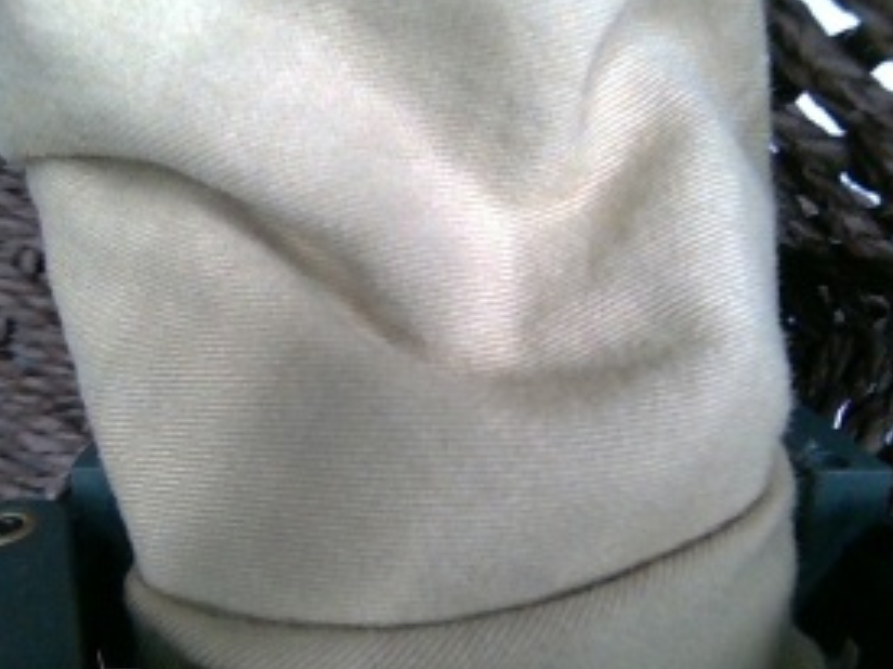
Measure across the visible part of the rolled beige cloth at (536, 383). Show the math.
Physical size ≈ 6.7 cm
Edges: (79, 383), (787, 383)
Size in the image = 787 - 79 = 708 px
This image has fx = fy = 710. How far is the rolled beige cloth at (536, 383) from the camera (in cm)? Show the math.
Depth = focal length · physical size / size in the image = 710 · 6.7 / 708 = 6.7 cm
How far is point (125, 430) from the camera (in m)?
0.066
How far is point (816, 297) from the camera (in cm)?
12.6
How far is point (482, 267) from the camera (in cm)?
6.2
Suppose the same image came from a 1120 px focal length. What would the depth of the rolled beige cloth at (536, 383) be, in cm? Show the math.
Depth = focal length · physical size / size in the image = 1120 · 6.7 / 708 = 10.6 cm
